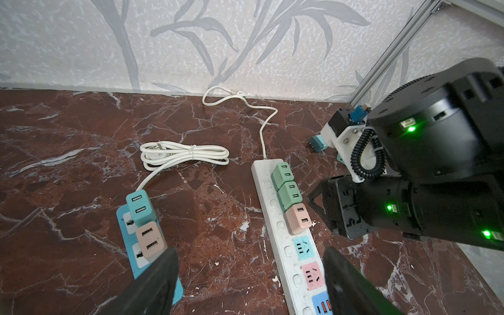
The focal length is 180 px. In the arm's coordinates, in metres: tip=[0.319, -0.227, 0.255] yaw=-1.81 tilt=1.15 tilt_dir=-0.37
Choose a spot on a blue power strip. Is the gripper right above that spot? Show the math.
Blue power strip: at (130, 240)
Spot straight below the gripper: (206, 291)
Gap right in the image ≈ -0.124 m
Gap up in the image ≈ 0.056 m
Image right, in the arm's axes = (cos(yaw), sin(yaw)) = (cos(-1.81), sin(-1.81)) = (-0.237, -0.972)
Image up, in the arm's axes = (-sin(yaw), cos(yaw)) = (0.972, -0.237)
Move = gap right × image right + gap up × image up = -0.124 × (-0.237, -0.972) + 0.056 × (0.972, -0.237) = (0.084, 0.107) m
New position = tip + move = (0.319, -0.227) + (0.084, 0.107) = (0.403, -0.120) m
Distance to move = √(0.084² + 0.107²) = 0.136 m
Lined up (within 0.02 m)? 0.136 ≥ 0.02, so no
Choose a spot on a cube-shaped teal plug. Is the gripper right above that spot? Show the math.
Cube-shaped teal plug: at (282, 175)
Spot straight below the gripper: (206, 291)
Gap right in the image ≈ 0.116 m
Gap up in the image ≈ 0.170 m
Image right, in the arm's axes = (cos(yaw), sin(yaw)) = (cos(-1.81), sin(-1.81)) = (-0.237, -0.972)
Image up, in the arm's axes = (-sin(yaw), cos(yaw)) = (0.972, -0.237)
Move = gap right × image right + gap up × image up = 0.116 × (-0.237, -0.972) + 0.170 × (0.972, -0.237) = (0.138, -0.153) m
New position = tip + move = (0.319, -0.227) + (0.138, -0.153) = (0.457, -0.380) m
Distance to move = √(0.138² + (-0.153)²) = 0.206 m
Lined up (within 0.02 m)? 0.206 ≥ 0.02, so no
